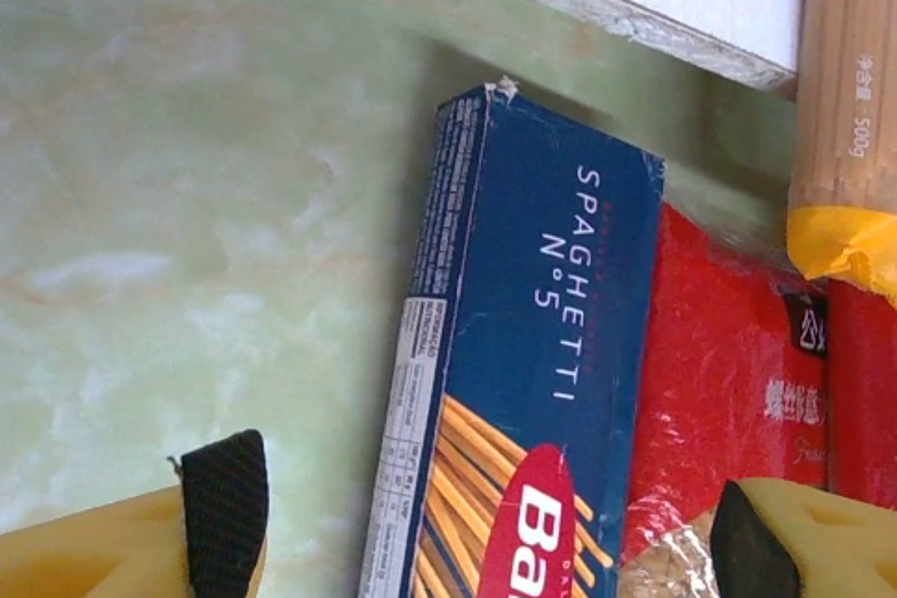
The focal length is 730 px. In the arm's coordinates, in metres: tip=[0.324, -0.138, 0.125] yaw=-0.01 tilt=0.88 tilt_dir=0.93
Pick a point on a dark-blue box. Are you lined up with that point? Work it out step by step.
Dark-blue box: pixel (489, 584)
Spot straight below the gripper: (239, 411)
Offset right in the image: about 0.054 m
Offset up in the image: about -0.040 m
Image right, in the arm's axes = (cos(yaw), sin(yaw)) = (cos(-0.01), sin(-0.01)) = (1.000, -0.010)
Image up, in the arm's axes = (-sin(yaw), cos(yaw)) = (0.010, 1.000)
Move = offset right * image right + offset up * image up = 0.054 * (1.000, -0.010) + (-0.040) * (0.010, 1.000) = (0.054, -0.041) m
Target = tip + move = (0.324, -0.138) + (0.054, -0.041) = (0.378, -0.179) m
Distance to move = sqrt(0.054^2 + (-0.041)^2) = 0.068 m
Lined up (within 0.02 m)? 0.068 >= 0.02, so no
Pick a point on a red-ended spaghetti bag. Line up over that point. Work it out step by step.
Red-ended spaghetti bag: pixel (732, 389)
Spot straight below the gripper: (239, 411)
Offset right in the image: about 0.147 m
Offset up in the image: about 0.006 m
Image right, in the arm's axes = (cos(yaw), sin(yaw)) = (cos(-0.01), sin(-0.01)) = (1.000, -0.010)
Image up, in the arm's axes = (-sin(yaw), cos(yaw)) = (0.010, 1.000)
Move = offset right * image right + offset up * image up = 0.147 * (1.000, -0.010) + 0.006 * (0.010, 1.000) = (0.147, 0.005) m
Target = tip + move = (0.324, -0.138) + (0.147, 0.005) = (0.471, -0.133) m
Distance to move = sqrt(0.147^2 + 0.005^2) = 0.147 m
Lined up before the move (within 0.02 m)? 0.147 >= 0.02, so no
